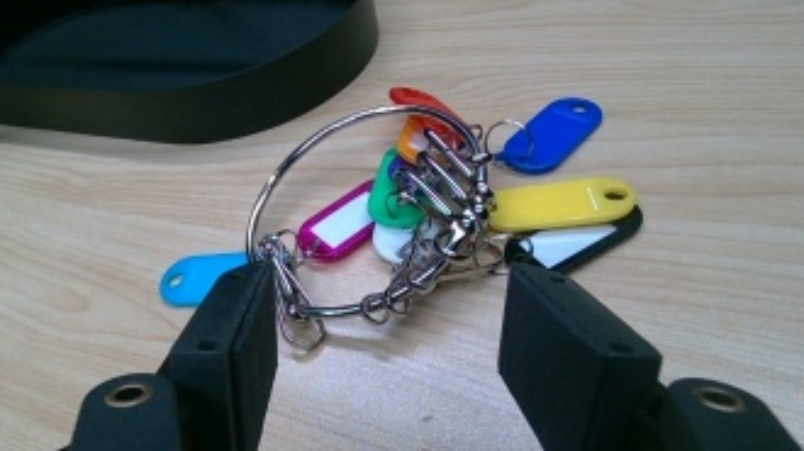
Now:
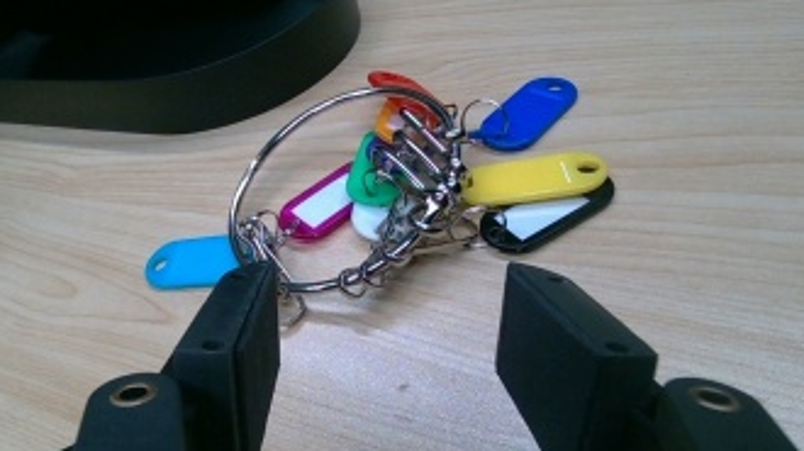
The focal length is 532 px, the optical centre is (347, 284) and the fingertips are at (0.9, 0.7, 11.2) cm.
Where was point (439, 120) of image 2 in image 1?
[464, 141]
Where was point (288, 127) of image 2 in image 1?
[308, 143]
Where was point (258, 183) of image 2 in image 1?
[276, 199]
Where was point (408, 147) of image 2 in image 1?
[432, 169]
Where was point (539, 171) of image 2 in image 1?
[565, 197]
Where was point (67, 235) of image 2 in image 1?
[79, 246]
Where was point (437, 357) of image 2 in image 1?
[461, 388]
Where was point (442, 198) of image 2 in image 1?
[469, 225]
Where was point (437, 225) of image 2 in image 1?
[463, 252]
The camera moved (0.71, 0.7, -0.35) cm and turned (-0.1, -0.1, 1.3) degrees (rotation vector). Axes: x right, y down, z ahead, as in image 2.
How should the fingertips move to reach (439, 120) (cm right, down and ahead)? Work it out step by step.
Match in image 1: (464, 141)
Lens distortion: small
Without the rotation = (464, 141) rotated by (0.1, 0.1, -1.3) degrees = (462, 137)
Disparity in x = 462 - 439 = 23 px
Pixels from centre = 462 - 347 = 115 px
Depth = (focal length × move right - pixels from centre × move ahead) / disparity = (532 × 0.71 - 115 × (-0.35)) / 23 = (377.72 - (-40.25)) / 23 = 417.97 / 23 = 18.2 cm
Right of the camera = (x - centre x) × depth / focal length = (439 - 347) × 18.2 / 532 = 3.1 cm
Down from the camera = (y - centre y) × depth / focal length = (120 - 284) × 18.2 / 532 = -5.6 cm
From the fingertips = (right, down, depth) - fingertips = (3.1, -5.6, 18.2) - (0.9, 0.7, 11.2) = (2.2, -6.3, 7.0) cm
Would closing now pinch that exact spot? no
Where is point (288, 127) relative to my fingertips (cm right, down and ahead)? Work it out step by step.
Match in image 1: (308, 143)
Lens distortion: small
Without the rotation = (308, 143) rotated by (0.1, 0.1, -1.3) degrees = (306, 143)
Disparity in x = 306 - 288 = 18 px
Pixels from centre = 306 - 347 = -41 px
Depth = (focal length × move right - pixels from centre × move ahead) / disparity = (532 × 0.71 - (-41) × (-0.35)) / 18 = (377.72 - 14.35) / 18 = 363.37 / 18 = 20.2 cm
Right of the camera = (x - centre x) × depth / focal length = (288 - 347) × 20.2 / 532 = -2.2 cm
Down from the camera = (y - centre y) × depth / focal length = (127 - 284) × 20.2 / 532 = -6.0 cm
From the fingertips = (right, down, depth) - fingertips = (-2.2, -6.0, 20.2) - (0.9, 0.7, 11.2) = (-3.1, -6.7, 9.0) cm
Would closing now pinch that exact spot? no
